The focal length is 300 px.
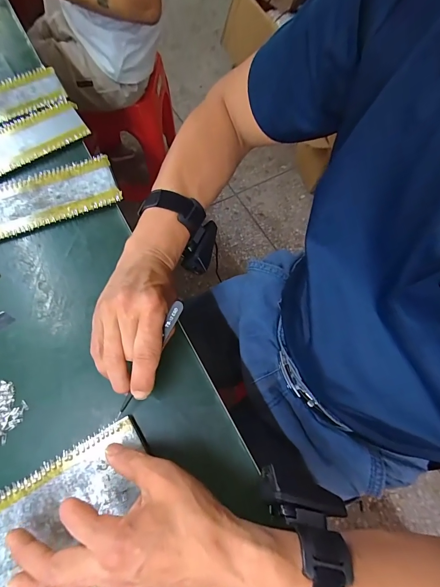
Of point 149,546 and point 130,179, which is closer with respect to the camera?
point 149,546

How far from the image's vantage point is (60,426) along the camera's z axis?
0.281m

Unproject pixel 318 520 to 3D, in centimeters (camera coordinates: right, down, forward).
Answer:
(7.6, 18.4, 24.7)

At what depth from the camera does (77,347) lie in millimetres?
316

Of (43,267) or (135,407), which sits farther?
(43,267)

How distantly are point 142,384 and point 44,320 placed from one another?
15.4cm

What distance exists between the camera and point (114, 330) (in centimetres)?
25.9

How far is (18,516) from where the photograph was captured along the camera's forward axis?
0.247 m

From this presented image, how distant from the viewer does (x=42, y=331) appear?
318 millimetres

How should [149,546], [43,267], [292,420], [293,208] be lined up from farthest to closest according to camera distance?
[293,208] → [292,420] → [43,267] → [149,546]

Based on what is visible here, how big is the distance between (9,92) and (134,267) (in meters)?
0.385

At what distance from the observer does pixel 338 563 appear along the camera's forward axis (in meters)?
0.213

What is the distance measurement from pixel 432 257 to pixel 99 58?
0.852m

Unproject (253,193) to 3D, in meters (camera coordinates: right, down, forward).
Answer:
(0.123, -0.423, 1.338)

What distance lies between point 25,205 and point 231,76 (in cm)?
29.2

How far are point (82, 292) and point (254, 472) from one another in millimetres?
265

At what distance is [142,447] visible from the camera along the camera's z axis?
0.915 feet

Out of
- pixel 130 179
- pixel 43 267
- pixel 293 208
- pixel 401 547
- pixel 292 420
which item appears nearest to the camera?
pixel 401 547

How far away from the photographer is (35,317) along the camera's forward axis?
0.324m

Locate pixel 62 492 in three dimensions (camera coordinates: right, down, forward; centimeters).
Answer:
(-14.8, 18.5, 25.8)

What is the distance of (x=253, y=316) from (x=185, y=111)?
1480 millimetres

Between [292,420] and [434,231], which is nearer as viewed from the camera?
[434,231]

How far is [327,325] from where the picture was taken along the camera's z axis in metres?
0.340
